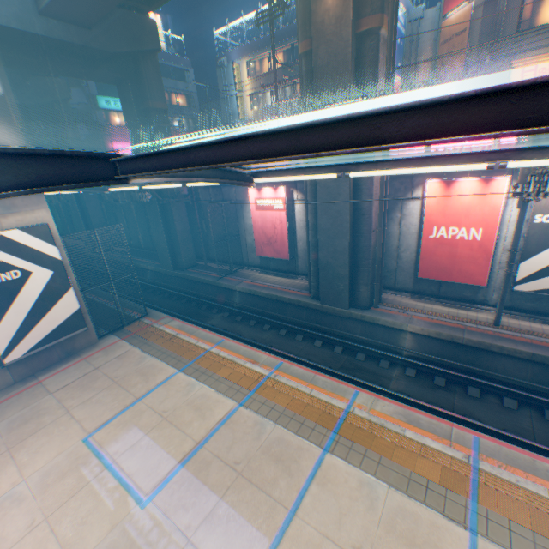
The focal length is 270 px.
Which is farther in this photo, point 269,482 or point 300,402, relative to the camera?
point 300,402

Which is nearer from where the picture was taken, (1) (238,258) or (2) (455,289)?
(2) (455,289)

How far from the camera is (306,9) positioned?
10250 mm

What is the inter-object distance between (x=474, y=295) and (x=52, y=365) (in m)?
18.3

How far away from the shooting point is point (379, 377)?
10.7 m

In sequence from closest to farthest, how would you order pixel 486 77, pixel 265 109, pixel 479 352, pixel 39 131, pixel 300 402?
pixel 300 402 → pixel 479 352 → pixel 486 77 → pixel 265 109 → pixel 39 131

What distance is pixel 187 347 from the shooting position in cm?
1152

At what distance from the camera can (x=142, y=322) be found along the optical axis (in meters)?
13.9

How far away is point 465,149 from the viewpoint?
1111cm

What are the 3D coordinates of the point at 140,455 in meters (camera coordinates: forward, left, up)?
(7.19, 3.52, -4.73)

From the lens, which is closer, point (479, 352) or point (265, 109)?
point (479, 352)

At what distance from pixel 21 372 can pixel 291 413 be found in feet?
34.1

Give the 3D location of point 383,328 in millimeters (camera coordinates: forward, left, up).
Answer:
(12539, -4957, -2449)

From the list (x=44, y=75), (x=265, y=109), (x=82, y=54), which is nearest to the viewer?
(x=82, y=54)

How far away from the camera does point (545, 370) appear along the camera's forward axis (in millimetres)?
9492

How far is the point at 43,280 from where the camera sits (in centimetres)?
988

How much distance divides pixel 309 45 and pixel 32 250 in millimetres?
12659

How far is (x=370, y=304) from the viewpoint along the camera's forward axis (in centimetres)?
1345

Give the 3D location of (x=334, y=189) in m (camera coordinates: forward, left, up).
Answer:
(11.66, -2.53, 3.63)

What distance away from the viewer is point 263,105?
101 ft

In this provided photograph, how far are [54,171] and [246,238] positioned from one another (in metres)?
15.9

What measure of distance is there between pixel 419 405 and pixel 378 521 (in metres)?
4.62

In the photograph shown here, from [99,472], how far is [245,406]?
155 inches
